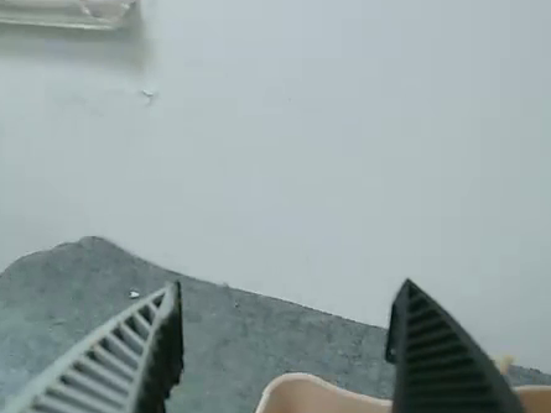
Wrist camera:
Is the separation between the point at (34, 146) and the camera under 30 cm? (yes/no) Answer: no
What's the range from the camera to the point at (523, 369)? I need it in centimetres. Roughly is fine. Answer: Depth: 48 cm.
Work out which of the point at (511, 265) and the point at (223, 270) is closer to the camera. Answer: That's the point at (511, 265).
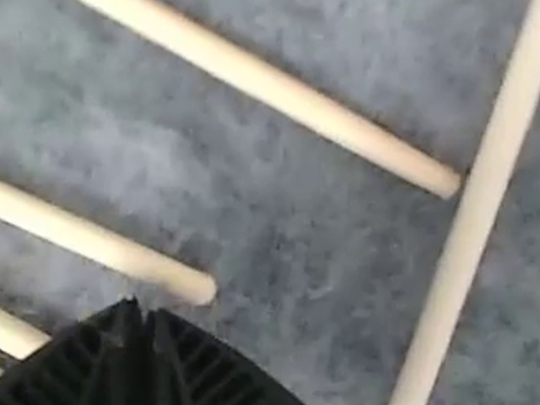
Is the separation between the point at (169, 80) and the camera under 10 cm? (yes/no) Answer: no
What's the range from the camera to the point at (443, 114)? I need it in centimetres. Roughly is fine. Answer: Depth: 13 cm.
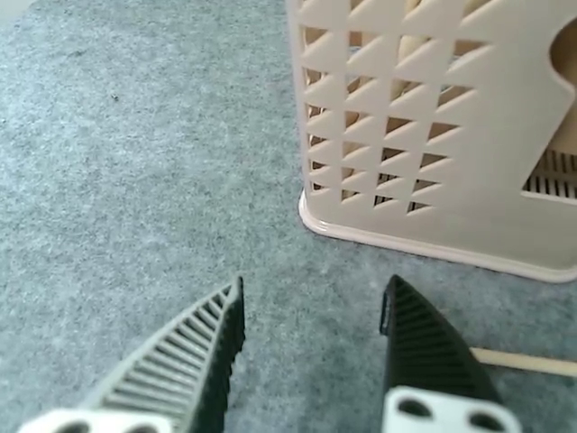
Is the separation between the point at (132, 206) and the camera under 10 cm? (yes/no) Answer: no
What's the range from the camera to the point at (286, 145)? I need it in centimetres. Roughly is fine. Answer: Depth: 23 cm.
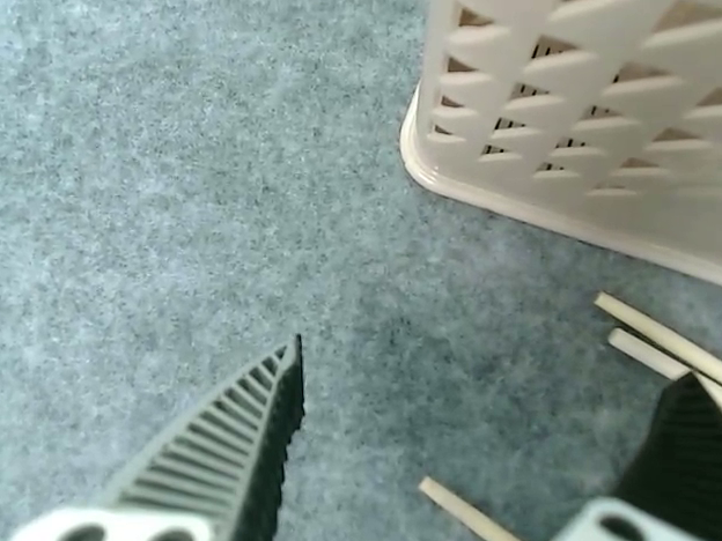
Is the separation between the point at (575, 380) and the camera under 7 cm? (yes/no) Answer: no
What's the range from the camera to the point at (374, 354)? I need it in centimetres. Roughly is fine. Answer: Depth: 16 cm.
